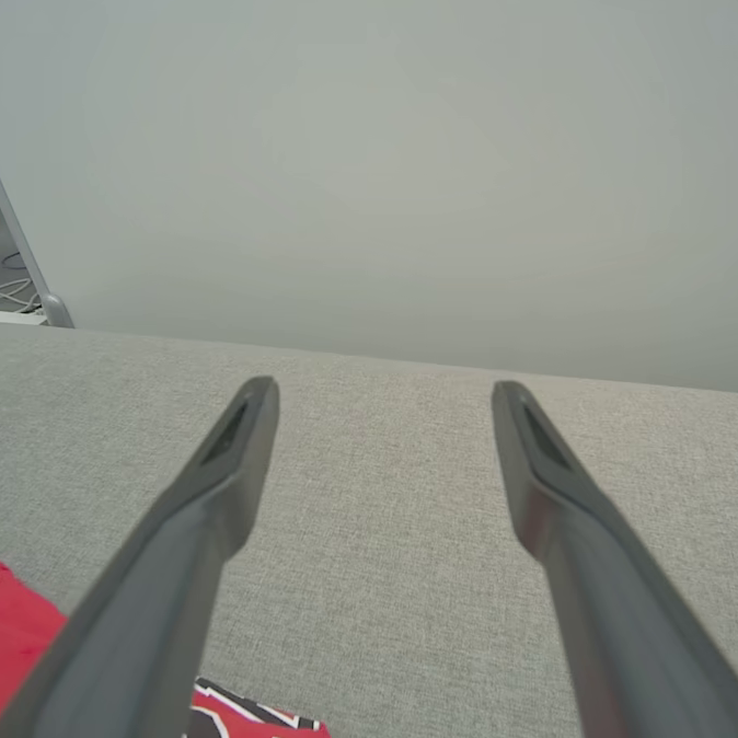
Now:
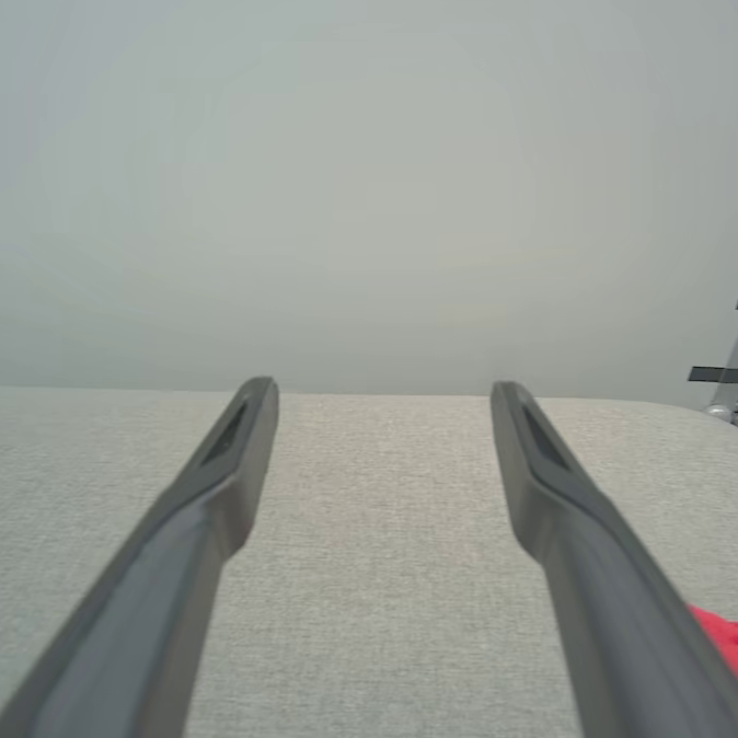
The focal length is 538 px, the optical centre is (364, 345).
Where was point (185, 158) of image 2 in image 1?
[372, 131]
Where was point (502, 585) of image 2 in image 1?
[714, 581]
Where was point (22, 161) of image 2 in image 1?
[221, 134]
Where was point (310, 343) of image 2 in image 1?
[474, 317]
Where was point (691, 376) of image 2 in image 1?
out of view
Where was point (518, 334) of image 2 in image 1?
[703, 322]
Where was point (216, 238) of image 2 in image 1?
[393, 210]
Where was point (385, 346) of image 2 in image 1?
[553, 325]
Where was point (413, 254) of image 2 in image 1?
[596, 232]
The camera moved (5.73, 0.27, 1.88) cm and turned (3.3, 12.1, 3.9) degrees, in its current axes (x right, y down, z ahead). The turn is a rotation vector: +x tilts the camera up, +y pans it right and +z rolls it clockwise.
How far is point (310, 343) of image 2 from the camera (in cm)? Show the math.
In image 1: (474, 317)
Lens distortion: small
Without the rotation = (474, 317) rotated by (-3.3, -12.1, -3.9) degrees = (358, 345)
Disparity in x = 358 - 310 = 48 px
Pixels from centre = 358 - 364 = -6 px
Depth = (focal length * move right - pixels from centre * move ahead) / disparity = (538 * 5.73 - (-6) * 1.88) / 48 = (3082.74 - (-11.28)) / 48 = 3094.02 / 48 = 64.5 cm
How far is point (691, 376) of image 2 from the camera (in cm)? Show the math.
In image 1: out of view, so can't triangulate
Depth ~ 60.7 cm
